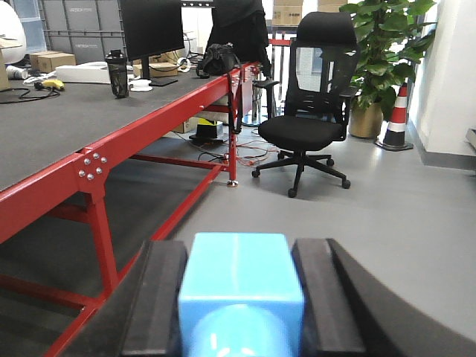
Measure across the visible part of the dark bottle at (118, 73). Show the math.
Physical span ≈ 19.7 cm
Edges: (113, 50), (124, 98)
Span in the image = √((124 - 113)² + (98 - 50)²) = 49 px
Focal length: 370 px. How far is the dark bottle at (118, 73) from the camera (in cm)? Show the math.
Distance from the camera = focal length × physical span / span in the image = 370 × 19.7 / 49 = 148.8 cm
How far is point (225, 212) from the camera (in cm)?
212.5
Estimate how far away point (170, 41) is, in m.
1.950
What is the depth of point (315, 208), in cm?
215.8
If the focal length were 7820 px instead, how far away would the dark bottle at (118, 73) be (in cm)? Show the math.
Distance from the camera = focal length × physical span / span in the image = 7820 × 19.7 / 49 = 3144.0 cm
